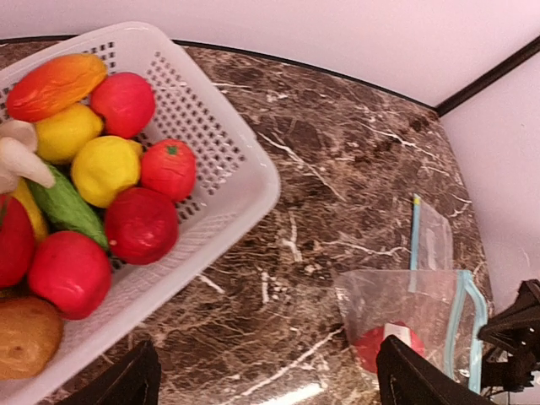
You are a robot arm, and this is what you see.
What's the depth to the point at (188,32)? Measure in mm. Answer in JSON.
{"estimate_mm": 430}
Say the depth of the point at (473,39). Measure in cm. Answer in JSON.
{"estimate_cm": 49.8}
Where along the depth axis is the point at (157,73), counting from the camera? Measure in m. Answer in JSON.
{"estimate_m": 0.292}
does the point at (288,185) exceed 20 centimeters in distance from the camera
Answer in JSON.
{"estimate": true}
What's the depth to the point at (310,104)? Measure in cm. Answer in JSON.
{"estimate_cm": 48.7}
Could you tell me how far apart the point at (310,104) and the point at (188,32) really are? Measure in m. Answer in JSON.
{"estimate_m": 0.250}
